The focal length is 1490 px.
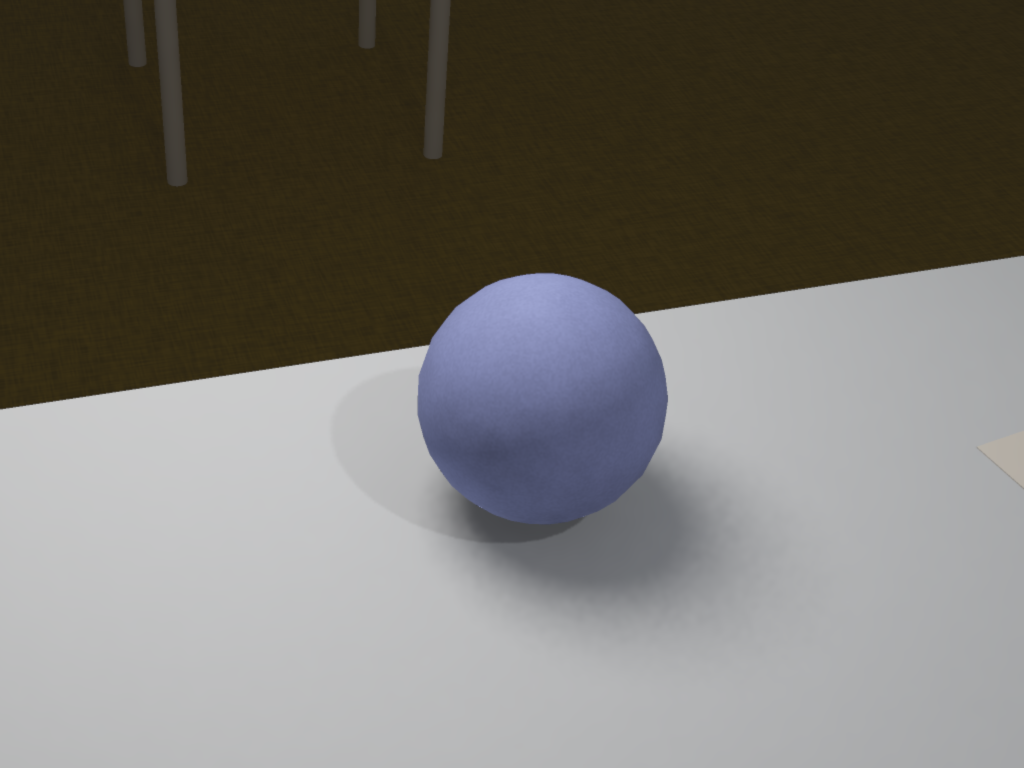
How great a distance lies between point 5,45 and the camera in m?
2.40

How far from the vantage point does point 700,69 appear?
8.315 ft

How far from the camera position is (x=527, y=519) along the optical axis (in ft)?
1.08

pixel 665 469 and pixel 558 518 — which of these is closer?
pixel 558 518

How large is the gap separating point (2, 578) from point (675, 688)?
14.6cm

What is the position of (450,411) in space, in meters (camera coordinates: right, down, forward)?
(-0.013, 0.006, 0.318)

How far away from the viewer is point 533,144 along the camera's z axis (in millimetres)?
2282

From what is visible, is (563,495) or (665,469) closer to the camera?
(563,495)

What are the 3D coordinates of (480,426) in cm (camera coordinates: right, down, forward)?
(-0.7, 0.9, 31.4)

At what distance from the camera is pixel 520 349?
0.31 m

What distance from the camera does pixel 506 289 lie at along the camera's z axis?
1.067 ft

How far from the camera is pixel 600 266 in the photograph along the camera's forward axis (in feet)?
6.65

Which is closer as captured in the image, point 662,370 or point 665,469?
point 662,370

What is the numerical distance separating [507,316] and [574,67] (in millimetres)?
2249

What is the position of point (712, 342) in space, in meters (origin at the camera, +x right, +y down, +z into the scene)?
(0.055, -0.011, 0.409)

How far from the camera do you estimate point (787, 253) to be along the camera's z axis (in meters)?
2.09

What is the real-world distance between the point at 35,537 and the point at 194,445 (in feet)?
0.15

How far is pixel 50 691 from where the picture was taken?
0.30 meters

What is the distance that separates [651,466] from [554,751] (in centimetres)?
9.2

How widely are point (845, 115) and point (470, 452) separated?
7.354ft

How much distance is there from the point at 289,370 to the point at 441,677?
109mm
